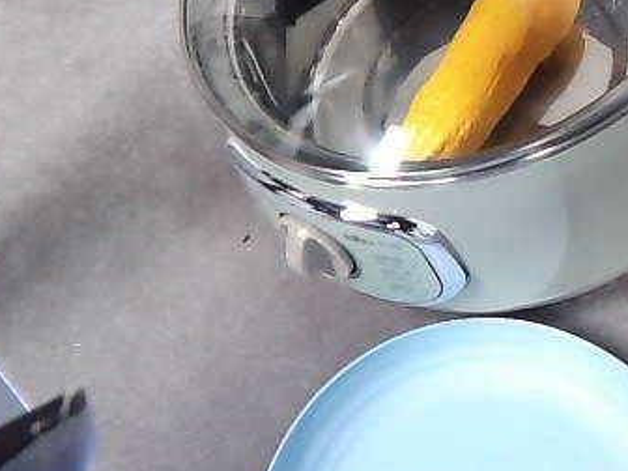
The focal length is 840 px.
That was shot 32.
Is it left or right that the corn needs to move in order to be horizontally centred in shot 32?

left

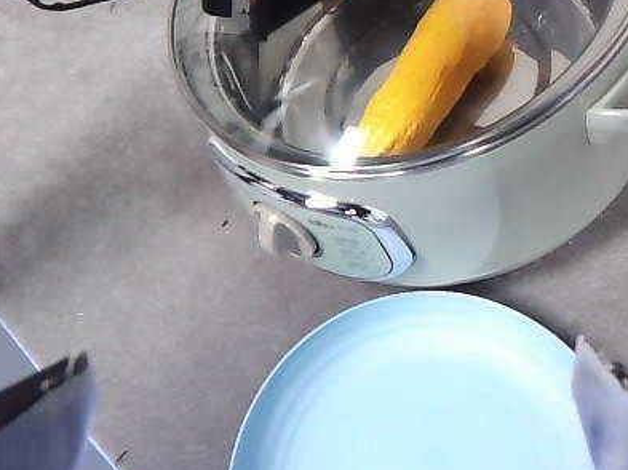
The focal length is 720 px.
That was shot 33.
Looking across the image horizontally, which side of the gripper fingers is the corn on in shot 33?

right

